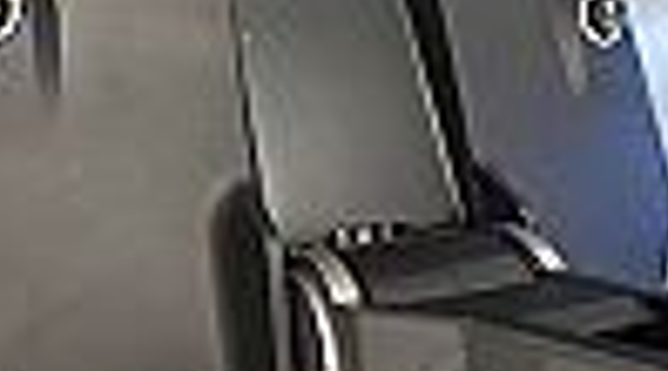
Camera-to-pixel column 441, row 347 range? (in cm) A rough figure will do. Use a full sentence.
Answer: From the lens, pixel column 441, row 347 is about 33 centimeters away.
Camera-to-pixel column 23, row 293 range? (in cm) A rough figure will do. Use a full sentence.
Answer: From the lens, pixel column 23, row 293 is about 39 centimeters away.
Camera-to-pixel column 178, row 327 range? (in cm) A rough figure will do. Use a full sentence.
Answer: From the lens, pixel column 178, row 327 is about 41 centimeters away.
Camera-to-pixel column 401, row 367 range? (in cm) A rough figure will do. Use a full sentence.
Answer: From the lens, pixel column 401, row 367 is about 34 centimeters away.
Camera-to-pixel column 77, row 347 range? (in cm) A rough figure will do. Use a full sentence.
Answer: From the lens, pixel column 77, row 347 is about 39 centimeters away.
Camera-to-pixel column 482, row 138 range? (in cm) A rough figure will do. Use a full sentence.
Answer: From the lens, pixel column 482, row 138 is about 53 centimeters away.
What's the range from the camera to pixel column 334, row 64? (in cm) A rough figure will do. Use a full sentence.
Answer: In camera coordinates, pixel column 334, row 64 has a depth of 53 centimeters.
